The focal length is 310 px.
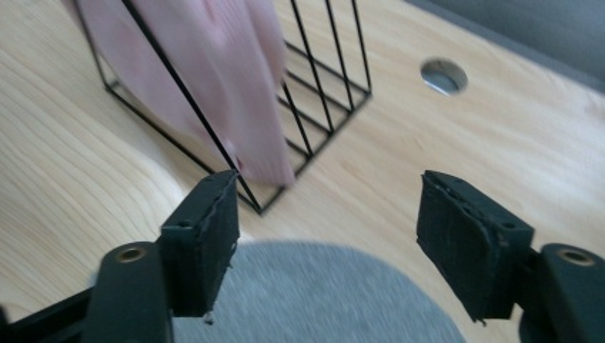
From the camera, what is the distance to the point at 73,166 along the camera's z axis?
0.245 m

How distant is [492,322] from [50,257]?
1.010ft

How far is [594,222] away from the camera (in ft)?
0.829

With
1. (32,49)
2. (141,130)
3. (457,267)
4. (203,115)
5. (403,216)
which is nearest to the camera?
(457,267)

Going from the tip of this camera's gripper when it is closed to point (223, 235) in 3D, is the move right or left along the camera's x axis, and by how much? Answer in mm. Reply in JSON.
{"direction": "left", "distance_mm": 30}

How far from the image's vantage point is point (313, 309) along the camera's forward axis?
0.204 meters

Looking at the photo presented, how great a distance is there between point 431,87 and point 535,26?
1419mm

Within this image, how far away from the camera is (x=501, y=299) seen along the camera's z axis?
6.9 centimetres

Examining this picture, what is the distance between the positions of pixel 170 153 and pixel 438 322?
23.6 centimetres

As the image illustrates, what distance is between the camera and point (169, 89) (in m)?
0.183

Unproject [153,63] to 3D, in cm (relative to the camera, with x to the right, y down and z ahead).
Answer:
(-8.4, -6.1, 17.5)

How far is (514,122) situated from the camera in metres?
0.298

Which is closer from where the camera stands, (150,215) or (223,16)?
(223,16)

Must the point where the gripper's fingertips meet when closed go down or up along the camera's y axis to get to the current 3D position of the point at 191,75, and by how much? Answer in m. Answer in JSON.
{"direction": "up", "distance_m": 0.057}

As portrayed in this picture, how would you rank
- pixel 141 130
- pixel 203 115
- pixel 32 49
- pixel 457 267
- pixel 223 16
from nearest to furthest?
1. pixel 457 267
2. pixel 223 16
3. pixel 203 115
4. pixel 141 130
5. pixel 32 49

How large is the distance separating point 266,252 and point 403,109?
185 mm

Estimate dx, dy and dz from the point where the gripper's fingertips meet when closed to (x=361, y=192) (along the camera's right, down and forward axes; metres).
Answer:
(0.039, 0.010, 0.139)

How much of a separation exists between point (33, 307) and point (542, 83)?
0.480 metres

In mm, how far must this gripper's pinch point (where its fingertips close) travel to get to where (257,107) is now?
90

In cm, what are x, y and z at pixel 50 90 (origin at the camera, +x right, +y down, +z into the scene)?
(-22.8, -7.3, 27.9)

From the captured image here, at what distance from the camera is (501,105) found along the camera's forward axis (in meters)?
0.307

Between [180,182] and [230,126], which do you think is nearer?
[230,126]

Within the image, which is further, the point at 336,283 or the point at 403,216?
the point at 403,216

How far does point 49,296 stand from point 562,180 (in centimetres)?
40.6

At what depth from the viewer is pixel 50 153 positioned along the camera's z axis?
24.9 cm

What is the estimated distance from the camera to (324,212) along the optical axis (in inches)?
9.48

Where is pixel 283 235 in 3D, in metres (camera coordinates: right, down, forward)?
(-0.014, 0.047, 0.230)
